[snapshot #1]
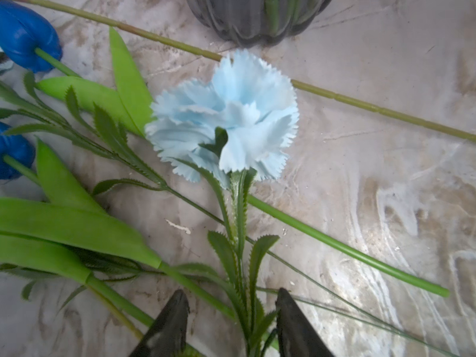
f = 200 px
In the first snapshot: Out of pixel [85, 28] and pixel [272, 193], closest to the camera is pixel [272, 193].
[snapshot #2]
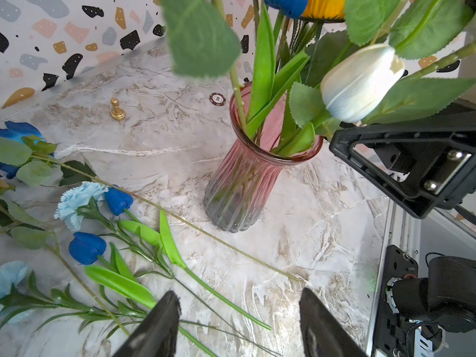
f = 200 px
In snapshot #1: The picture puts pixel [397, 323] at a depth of one hundred eleven millimetres.
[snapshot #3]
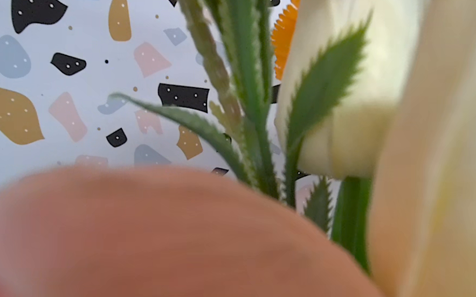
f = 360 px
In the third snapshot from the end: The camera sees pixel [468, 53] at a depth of one hundred twenty-nine millimetres.
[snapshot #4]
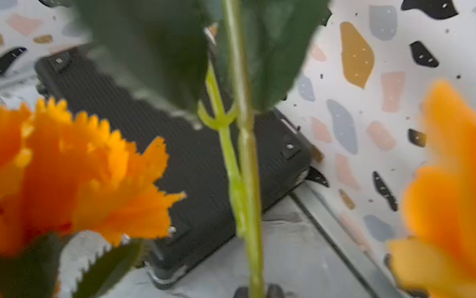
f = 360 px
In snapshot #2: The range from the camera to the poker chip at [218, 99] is five hundred two millimetres.
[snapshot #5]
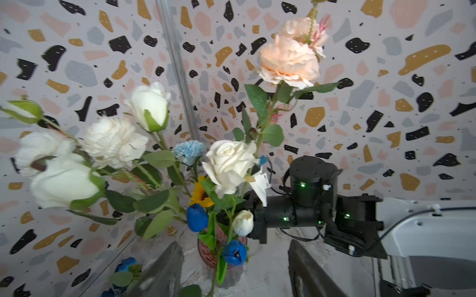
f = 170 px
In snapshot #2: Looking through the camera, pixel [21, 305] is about two hundred twenty-two millimetres away.
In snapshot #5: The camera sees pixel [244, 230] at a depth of two hundred seventy millimetres.
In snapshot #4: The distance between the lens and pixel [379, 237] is four hundred twenty-eight millimetres.
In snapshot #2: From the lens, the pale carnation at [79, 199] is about two hundred sixty-seven millimetres away.
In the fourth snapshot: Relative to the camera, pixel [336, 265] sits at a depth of four hundred twenty millimetres.
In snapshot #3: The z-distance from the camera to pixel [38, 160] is three hundred fifty-nine millimetres.
